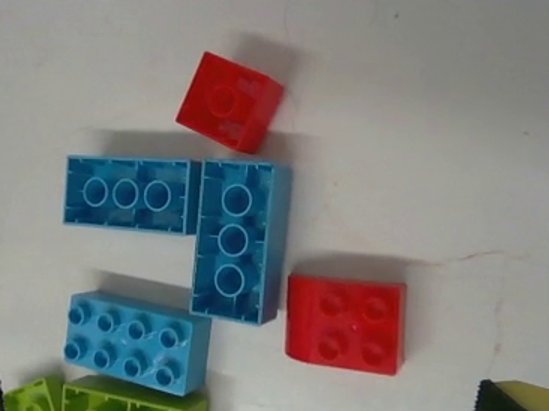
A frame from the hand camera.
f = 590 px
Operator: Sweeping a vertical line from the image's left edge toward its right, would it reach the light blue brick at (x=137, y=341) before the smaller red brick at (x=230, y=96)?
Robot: yes
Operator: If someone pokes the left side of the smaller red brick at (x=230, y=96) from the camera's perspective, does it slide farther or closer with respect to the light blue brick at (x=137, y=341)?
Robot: farther
